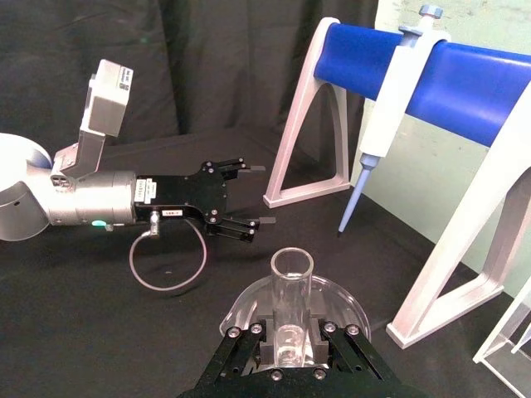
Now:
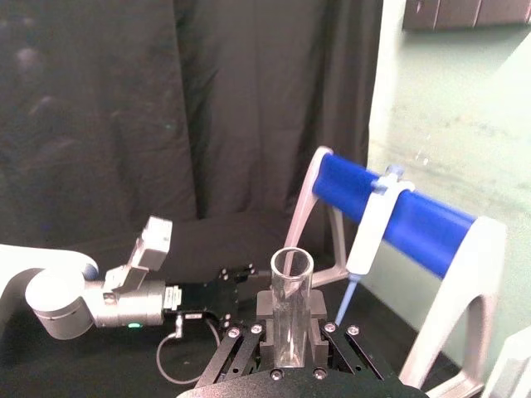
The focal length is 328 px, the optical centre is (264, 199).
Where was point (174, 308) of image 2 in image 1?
[148, 202]
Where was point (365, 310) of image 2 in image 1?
[369, 220]
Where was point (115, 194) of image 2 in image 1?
[80, 99]
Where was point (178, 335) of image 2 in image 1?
[154, 232]
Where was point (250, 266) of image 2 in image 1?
[241, 160]
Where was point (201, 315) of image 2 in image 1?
[181, 212]
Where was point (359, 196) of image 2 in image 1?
[375, 66]
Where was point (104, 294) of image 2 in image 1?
[53, 179]
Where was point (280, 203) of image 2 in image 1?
[272, 118]
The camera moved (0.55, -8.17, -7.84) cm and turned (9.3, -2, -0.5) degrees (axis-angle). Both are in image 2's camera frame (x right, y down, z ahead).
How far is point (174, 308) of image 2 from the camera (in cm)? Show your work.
In image 1: (148, 202)
Lens distortion: small
Corrected for the turn = (148, 202) rotated by (-9.3, 2, 0.5) degrees = (159, 254)
Parallax in y = 254 - 308 = -54 px
Pixels from centre = 254 - 199 = 55 px
Depth = (focal length * move down - pixels from centre * move ahead) / parallax = (328 * (-8.17) - 55 * (-7.84)) / (-54) = (-2679.76 - (-431.2)) / (-54) = -2248.56 / (-54) = 41.6 cm
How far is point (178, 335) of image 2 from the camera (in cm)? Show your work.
In image 1: (154, 232)
Lens distortion: small
Corrected for the turn = (154, 232) rotated by (-9.3, 2, 0.5) degrees = (163, 286)
Parallax in y = 286 - 335 = -49 px
Pixels from centre = 286 - 199 = 87 px
Depth = (focal length * move down - pixels from centre * move ahead) / parallax = (328 * (-8.17) - 87 * (-7.84)) / (-49) = (-2679.76 - (-682.08)) / (-49) = -1997.68 / (-49) = 40.8 cm
